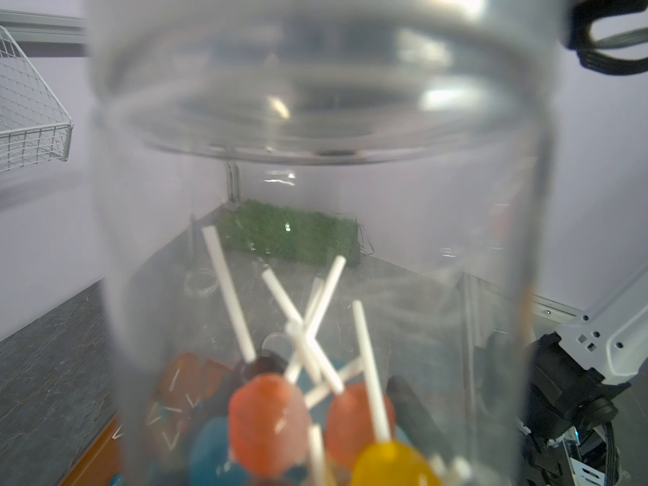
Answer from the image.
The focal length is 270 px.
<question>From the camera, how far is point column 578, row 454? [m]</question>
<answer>I'd say 0.397 meters.</answer>
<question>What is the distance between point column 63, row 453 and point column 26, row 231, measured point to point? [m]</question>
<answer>Best guess: 0.321 meters.</answer>
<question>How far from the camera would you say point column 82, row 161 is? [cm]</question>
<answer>It's 45.6 centimeters away.</answer>
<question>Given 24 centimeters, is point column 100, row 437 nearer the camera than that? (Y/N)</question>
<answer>N</answer>
